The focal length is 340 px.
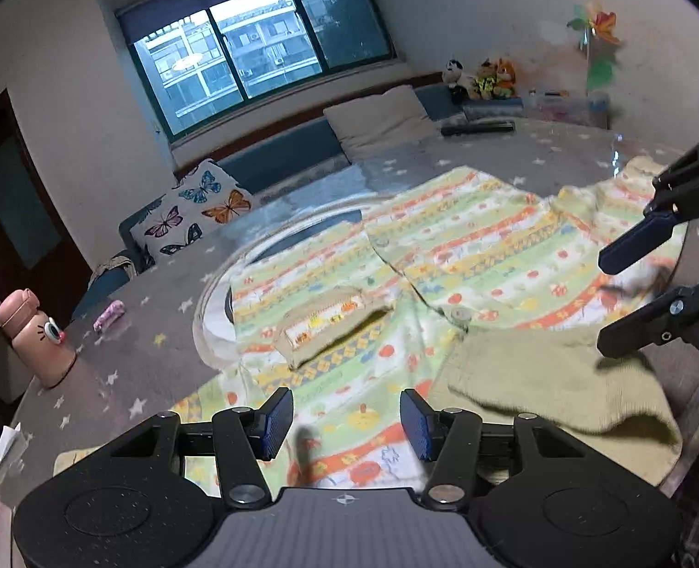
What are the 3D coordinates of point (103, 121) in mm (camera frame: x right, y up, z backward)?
(-1446, 1006, -1471)

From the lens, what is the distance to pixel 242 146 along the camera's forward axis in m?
2.055

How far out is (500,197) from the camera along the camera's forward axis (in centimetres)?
32.9

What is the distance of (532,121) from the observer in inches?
24.94

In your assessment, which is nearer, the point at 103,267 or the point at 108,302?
the point at 108,302

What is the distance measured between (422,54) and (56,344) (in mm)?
2893

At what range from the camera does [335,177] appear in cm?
64.5

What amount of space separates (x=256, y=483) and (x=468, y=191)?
38.4cm

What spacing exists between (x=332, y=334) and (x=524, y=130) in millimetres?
612

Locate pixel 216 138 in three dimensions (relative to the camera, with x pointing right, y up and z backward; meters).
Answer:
(-0.974, 1.092, -2.235)

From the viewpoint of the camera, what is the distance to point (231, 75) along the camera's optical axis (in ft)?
7.330

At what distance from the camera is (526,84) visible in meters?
1.593

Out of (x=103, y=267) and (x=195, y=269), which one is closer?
(x=195, y=269)

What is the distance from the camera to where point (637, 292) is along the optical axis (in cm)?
16.3

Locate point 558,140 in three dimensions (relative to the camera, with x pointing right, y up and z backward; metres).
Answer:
(0.361, 0.257, -0.477)

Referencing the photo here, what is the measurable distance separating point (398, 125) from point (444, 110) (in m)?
0.451

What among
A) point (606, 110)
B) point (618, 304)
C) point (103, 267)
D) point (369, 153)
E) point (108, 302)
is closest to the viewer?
point (618, 304)

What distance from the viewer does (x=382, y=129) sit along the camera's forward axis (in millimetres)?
1818

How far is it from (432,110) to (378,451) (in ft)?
7.399

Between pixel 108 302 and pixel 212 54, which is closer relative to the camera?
pixel 108 302

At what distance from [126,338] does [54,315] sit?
2.378 metres

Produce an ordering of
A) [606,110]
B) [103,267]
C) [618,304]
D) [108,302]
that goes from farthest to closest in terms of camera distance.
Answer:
[103,267], [606,110], [108,302], [618,304]

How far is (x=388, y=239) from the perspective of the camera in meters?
0.348
